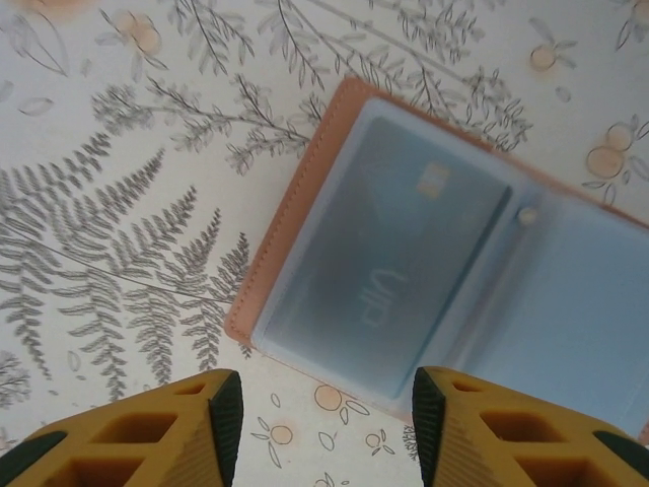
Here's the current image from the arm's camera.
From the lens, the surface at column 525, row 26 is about 13.9 cm away.
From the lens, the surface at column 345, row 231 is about 14.0 cm away.
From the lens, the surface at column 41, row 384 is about 16.0 cm away.
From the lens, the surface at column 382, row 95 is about 14.4 cm away.
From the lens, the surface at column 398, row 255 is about 13.9 cm away.
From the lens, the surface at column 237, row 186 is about 14.9 cm away.
